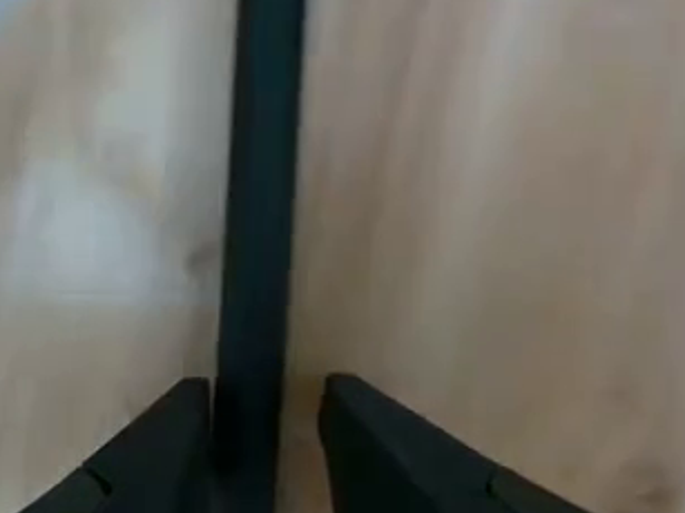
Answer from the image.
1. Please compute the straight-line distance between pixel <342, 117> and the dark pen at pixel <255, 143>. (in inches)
around 0.5 inches
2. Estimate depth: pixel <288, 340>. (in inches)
around 4.3 inches
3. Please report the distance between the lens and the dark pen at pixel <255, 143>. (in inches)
around 4.1 inches
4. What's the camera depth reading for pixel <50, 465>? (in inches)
around 4.2 inches
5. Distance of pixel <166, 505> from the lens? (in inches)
around 2.5 inches
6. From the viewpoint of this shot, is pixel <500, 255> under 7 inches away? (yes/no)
yes
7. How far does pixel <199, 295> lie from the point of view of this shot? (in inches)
around 4.3 inches
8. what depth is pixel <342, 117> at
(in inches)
around 4.3 inches
